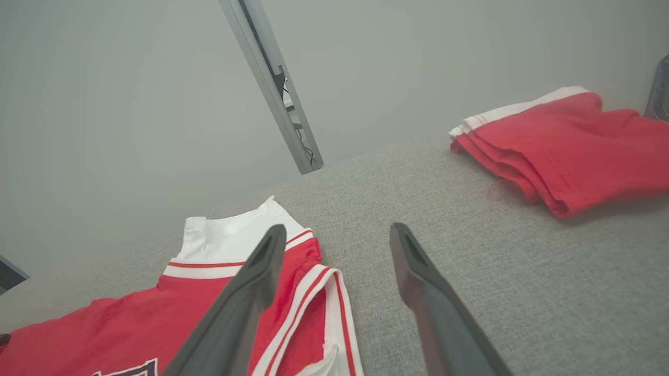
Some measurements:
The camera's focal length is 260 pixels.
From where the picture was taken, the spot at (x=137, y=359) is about 19.1 cm away.
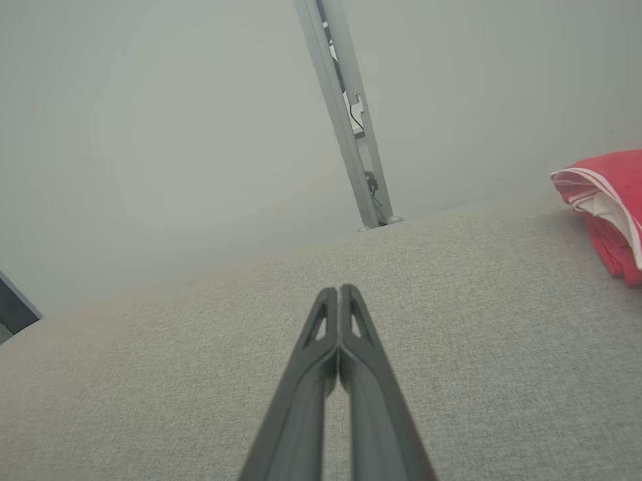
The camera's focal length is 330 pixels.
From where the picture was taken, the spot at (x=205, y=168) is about 71.1 cm away.
